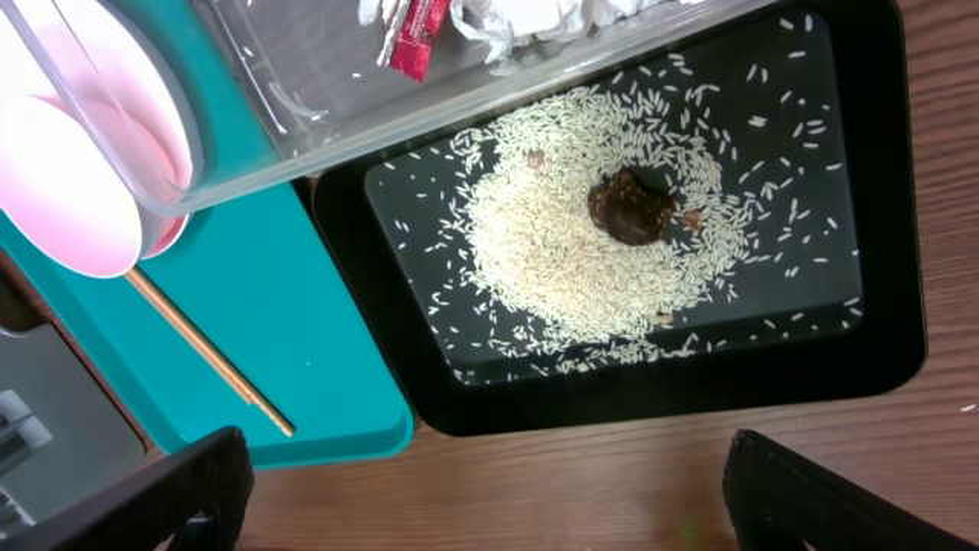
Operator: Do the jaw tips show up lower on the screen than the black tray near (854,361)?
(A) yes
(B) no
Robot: (A) yes
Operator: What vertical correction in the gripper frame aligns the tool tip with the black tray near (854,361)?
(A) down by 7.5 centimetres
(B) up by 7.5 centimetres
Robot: (A) down by 7.5 centimetres
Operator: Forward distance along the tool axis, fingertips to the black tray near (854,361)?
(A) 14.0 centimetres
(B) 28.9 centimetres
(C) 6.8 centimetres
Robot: (A) 14.0 centimetres
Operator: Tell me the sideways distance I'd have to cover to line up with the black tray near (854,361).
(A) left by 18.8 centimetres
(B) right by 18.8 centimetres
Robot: (B) right by 18.8 centimetres
